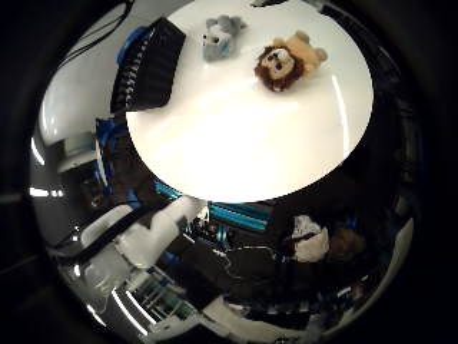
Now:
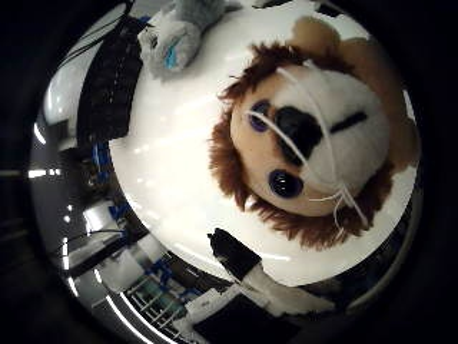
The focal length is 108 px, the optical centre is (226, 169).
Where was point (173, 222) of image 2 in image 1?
[219, 148]
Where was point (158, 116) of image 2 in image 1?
[208, 79]
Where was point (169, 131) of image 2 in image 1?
[219, 83]
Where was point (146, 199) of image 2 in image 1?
[188, 146]
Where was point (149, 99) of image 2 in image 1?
[197, 72]
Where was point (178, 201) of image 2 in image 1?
[226, 122]
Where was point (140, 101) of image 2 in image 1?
[186, 76]
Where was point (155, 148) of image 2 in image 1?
[206, 96]
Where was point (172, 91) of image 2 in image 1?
[218, 65]
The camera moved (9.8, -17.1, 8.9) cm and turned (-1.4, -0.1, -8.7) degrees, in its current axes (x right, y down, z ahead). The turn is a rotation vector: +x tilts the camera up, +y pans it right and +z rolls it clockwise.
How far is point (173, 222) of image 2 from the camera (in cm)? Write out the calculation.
Match in image 1: (219, 148)
Lens distortion: too large to triangulate
Depth by eye ≈ 19.1 cm
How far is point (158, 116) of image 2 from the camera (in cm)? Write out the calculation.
Match in image 1: (208, 79)
Lens distortion: too large to triangulate
Depth by eye ≈ 14.3 cm
